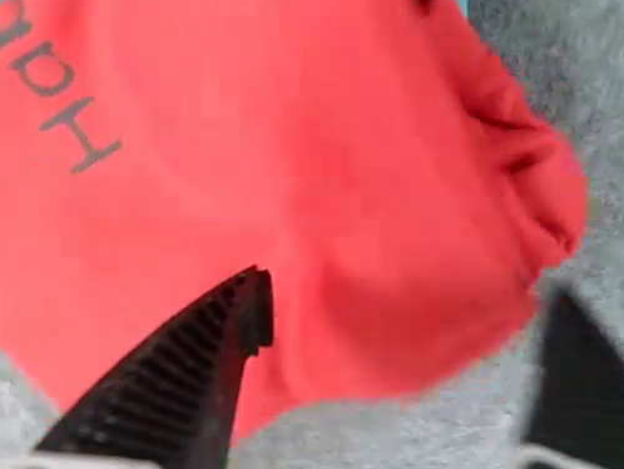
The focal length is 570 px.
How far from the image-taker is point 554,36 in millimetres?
166

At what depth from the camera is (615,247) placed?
194 millimetres

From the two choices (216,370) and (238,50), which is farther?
(238,50)

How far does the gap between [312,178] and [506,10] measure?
0.079 m

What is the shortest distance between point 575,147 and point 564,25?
3.8 centimetres

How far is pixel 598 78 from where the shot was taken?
0.170 metres

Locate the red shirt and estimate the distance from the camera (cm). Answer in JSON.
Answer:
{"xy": [296, 142], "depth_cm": 13.8}

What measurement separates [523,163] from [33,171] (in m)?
0.126

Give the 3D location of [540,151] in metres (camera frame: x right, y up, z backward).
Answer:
(0.053, 0.019, -0.132)

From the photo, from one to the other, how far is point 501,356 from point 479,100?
0.114 meters

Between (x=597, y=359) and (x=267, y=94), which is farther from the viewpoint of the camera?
(x=267, y=94)

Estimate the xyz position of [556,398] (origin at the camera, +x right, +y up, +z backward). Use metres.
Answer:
(0.039, -0.026, -0.092)

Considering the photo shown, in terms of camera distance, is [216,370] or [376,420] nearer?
[216,370]

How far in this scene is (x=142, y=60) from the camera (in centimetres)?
13.8

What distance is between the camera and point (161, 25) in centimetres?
13.3

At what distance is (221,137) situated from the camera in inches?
5.69

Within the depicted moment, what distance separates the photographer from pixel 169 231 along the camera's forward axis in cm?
16.1

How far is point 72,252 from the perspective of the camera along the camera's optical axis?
0.161 metres
